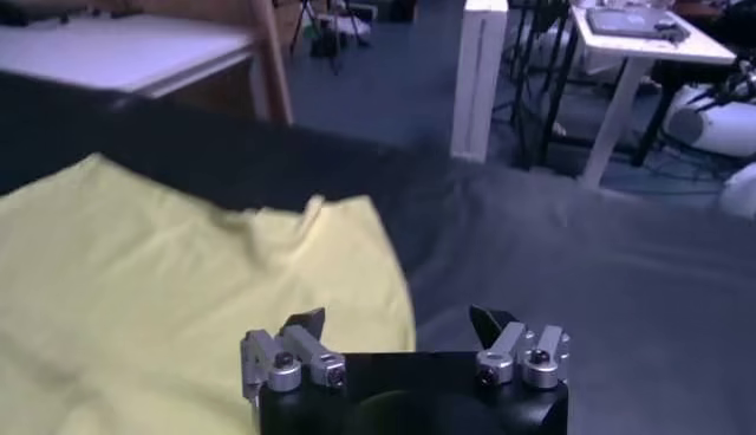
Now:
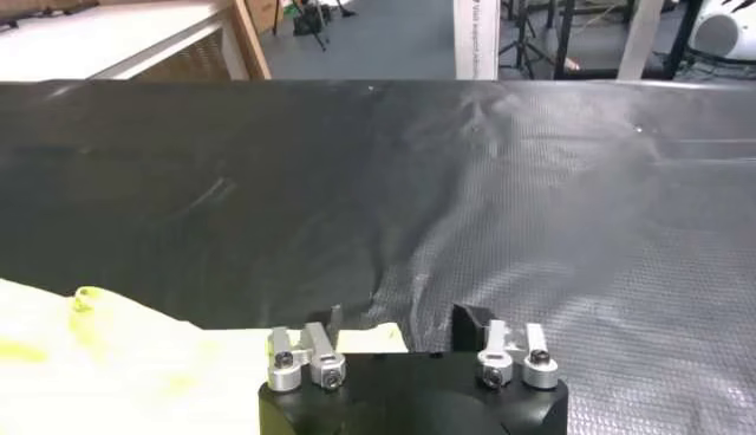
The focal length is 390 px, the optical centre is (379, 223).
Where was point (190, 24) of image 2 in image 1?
[227, 50]
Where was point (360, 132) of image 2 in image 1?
[368, 189]
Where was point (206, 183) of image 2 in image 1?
[246, 212]
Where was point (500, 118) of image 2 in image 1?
[474, 197]
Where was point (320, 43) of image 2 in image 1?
[334, 68]
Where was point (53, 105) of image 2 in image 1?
[112, 116]
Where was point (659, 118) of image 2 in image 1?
[585, 216]
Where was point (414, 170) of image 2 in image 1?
[404, 228]
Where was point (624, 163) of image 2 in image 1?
[552, 247]
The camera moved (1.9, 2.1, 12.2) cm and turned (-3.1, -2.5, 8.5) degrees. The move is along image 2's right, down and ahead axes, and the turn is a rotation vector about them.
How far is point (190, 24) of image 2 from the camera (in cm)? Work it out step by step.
In image 1: (227, 50)
Lens distortion: small
With the camera's turn undone = (227, 50) rotated by (3.1, 2.5, -8.5) degrees = (217, 51)
Shift in x = 217 − 190 = 27 px
Pixels from centre = 217 − 379 = -162 px
Depth = (focal length × move right − pixels from centre × move ahead) ÷ shift = (390 × 1.9 − (-162) × 12.2) ÷ 27 = (741 − (-1976.4)) ÷ 27 = 2717.4 ÷ 27 = 100.6 cm
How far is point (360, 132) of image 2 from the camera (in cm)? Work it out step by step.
In image 1: (368, 189)
Lens distortion: small
With the camera's turn undone = (368, 189) rotated by (3.1, 2.5, -8.5) degrees = (378, 168)
Shift in y = 168 − 132 = 36 px
Pixels from centre = 168 − 223 = -55 px
Depth = (focal length × move down − pixels from centre × move ahead) ÷ shift = (390 × 2.1 − (-55) × 12.2) ÷ 36 = (819 − (-671)) ÷ 36 = 1490 ÷ 36 = 41.4 cm
